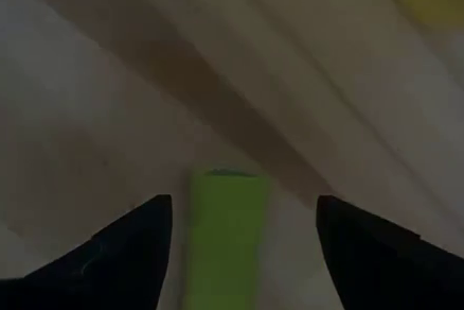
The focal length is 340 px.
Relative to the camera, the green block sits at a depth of 0.13 m.
